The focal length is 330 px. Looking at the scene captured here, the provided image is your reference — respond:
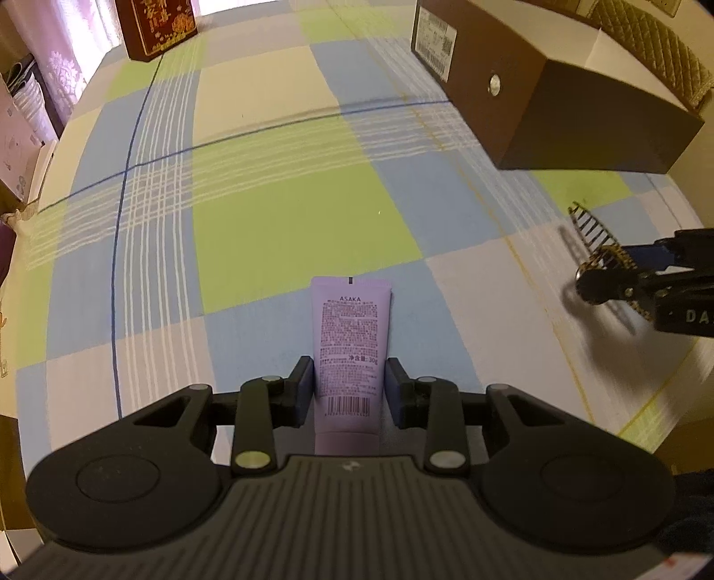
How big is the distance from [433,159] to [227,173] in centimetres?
17.0

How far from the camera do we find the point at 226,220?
225mm

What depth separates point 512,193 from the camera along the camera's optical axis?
0.247m

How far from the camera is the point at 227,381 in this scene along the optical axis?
175 mm

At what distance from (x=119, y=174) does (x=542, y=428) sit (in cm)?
35.1

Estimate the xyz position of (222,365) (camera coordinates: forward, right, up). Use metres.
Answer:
(0.179, -0.074, -0.047)

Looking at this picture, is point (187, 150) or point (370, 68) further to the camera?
point (370, 68)

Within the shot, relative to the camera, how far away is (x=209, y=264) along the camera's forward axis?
20.9 centimetres

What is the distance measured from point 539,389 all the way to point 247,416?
0.178 meters

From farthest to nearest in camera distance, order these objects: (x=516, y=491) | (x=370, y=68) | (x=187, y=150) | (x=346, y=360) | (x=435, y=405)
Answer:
(x=370, y=68) → (x=187, y=150) → (x=346, y=360) → (x=435, y=405) → (x=516, y=491)

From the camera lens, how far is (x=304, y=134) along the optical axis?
26.8 cm

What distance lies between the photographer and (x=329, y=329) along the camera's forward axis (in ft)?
0.521

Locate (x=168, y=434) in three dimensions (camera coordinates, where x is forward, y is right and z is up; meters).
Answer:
(0.063, -0.042, -0.035)

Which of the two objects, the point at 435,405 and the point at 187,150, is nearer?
the point at 435,405

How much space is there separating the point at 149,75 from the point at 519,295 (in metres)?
0.508

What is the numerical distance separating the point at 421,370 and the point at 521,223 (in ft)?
0.473

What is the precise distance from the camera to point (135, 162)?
25.4cm

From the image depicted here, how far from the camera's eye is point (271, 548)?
3.8cm

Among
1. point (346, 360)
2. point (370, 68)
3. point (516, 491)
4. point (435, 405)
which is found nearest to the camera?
point (516, 491)

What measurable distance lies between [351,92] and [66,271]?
317mm

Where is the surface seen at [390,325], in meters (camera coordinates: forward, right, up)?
(0.194, 0.024, -0.024)

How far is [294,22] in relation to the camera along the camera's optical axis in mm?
395

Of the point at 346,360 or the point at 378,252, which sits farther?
the point at 378,252
